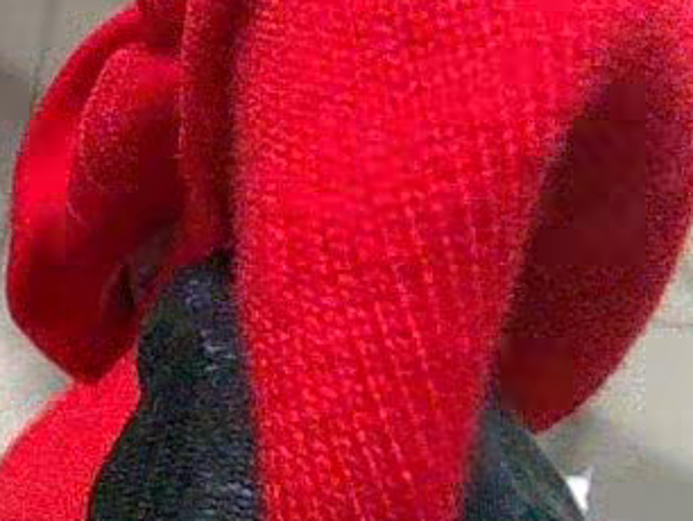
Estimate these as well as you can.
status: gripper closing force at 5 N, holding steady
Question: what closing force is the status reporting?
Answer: The status reports a closing force of 5 N.

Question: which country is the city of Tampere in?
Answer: Tampere is in Finland.

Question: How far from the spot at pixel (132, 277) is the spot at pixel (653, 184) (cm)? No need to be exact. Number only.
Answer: 8

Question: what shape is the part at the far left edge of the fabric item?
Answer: It's a rounded, folded loop shape.

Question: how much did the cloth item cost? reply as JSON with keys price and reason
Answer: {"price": null, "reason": "can't tell the price from a photo, and no price tag is visible"}

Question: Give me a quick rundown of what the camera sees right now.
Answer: A bright red textured fabric item fills most of the view, with a wide strip down the middle and curved folds or loops on either side. Dark, blackish material shows beneath it. The background is a pale, blurry grey-beige surface.

